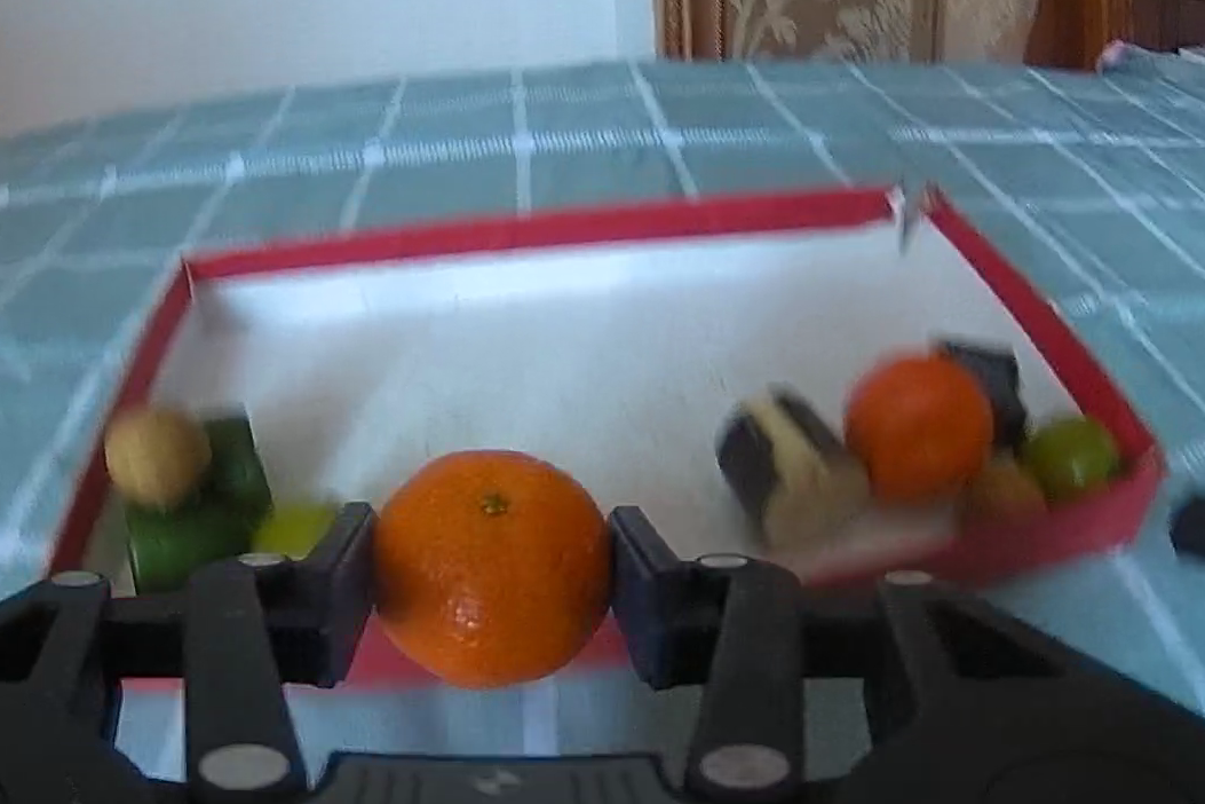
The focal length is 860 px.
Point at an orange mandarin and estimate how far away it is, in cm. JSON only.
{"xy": [491, 582], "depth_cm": 12.3}
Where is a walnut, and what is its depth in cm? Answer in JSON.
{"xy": [156, 456], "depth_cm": 20.7}
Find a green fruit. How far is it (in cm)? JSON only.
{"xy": [1075, 458], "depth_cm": 20.5}
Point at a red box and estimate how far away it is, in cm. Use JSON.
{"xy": [520, 238], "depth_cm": 34.3}
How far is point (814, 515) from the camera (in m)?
0.211
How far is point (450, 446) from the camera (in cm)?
27.5
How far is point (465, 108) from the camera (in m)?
0.582
